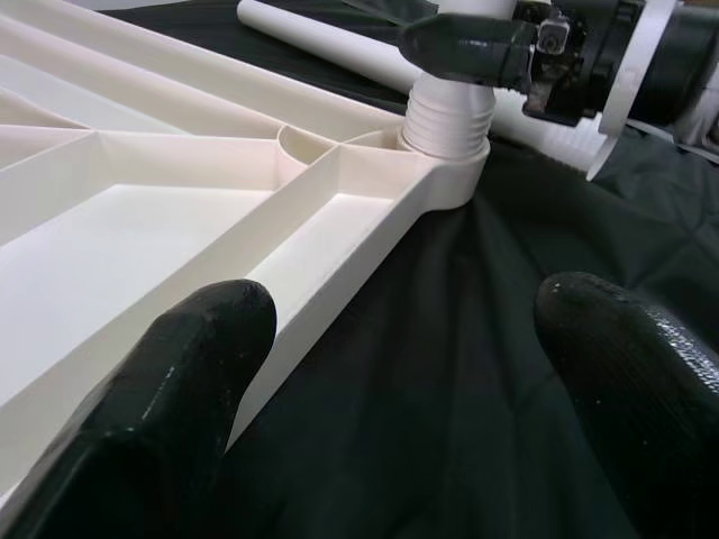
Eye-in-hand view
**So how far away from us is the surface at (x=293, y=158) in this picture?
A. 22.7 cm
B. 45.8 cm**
A.

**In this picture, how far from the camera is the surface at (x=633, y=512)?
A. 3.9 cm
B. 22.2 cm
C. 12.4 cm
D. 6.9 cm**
D.

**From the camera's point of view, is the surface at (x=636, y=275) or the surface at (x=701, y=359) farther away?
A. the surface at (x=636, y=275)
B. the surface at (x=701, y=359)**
A.

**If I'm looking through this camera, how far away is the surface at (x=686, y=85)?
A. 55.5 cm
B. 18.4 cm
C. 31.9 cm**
B.

